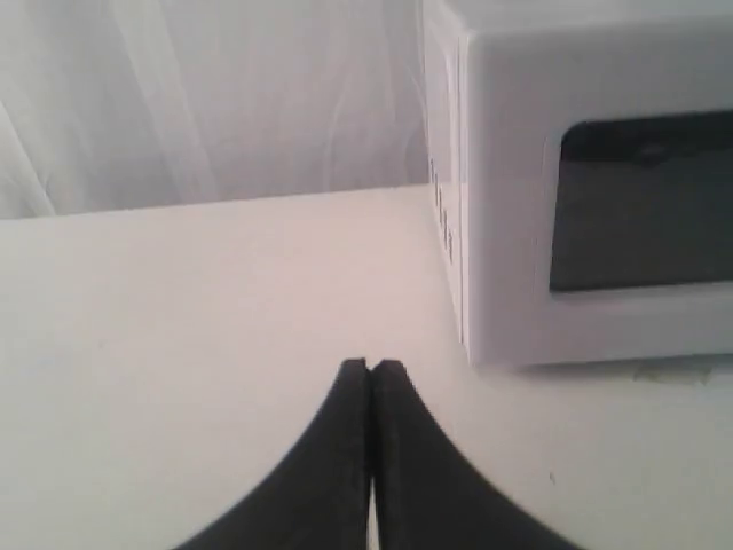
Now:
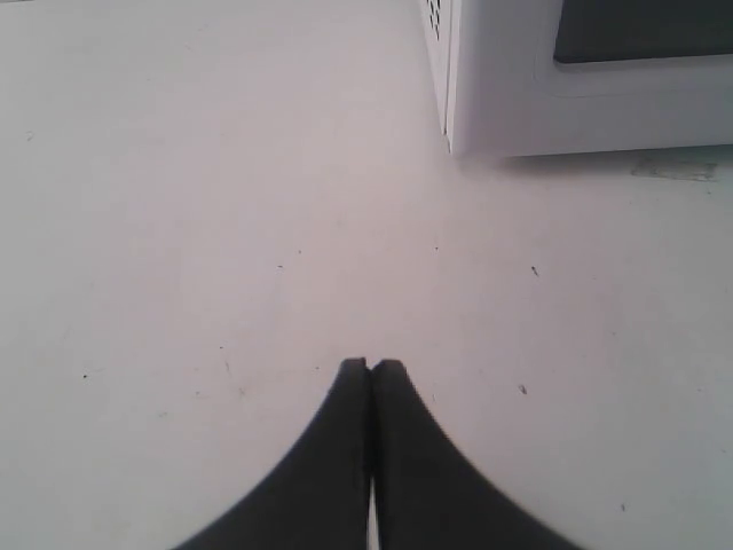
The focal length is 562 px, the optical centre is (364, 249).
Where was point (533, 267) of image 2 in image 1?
[550, 475]
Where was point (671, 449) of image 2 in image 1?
out of view
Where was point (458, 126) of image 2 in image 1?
[473, 340]
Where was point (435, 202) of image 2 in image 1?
[457, 405]
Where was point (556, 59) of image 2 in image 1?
[552, 288]
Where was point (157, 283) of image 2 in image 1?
[206, 492]
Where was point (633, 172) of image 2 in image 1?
[636, 377]
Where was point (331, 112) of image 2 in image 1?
[361, 314]
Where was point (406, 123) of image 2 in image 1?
[427, 324]
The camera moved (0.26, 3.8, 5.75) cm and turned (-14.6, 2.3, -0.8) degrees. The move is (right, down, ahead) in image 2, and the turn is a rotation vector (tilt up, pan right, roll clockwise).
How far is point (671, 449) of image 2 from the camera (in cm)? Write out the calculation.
Same point in image 1: out of view, so can't triangulate
Depth: about 24.3 cm
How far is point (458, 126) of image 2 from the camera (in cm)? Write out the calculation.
Same point in image 1: (473, 340)
Lens distortion: small
With the camera's turn undone = (473, 340) rotated by (14.6, -2.3, 0.8) degrees = (449, 197)
Disparity in y = 197 - 126 = 71 px
Pixels from centre = 197 - 249 = -52 px
Depth = (focal length * move down - pixels from centre * move ahead) / disparity = (562 * 3.8 - (-52) * 5.75) / 71 = (2135.6 - (-299)) / 71 = 2434.6 / 71 = 34.3 cm
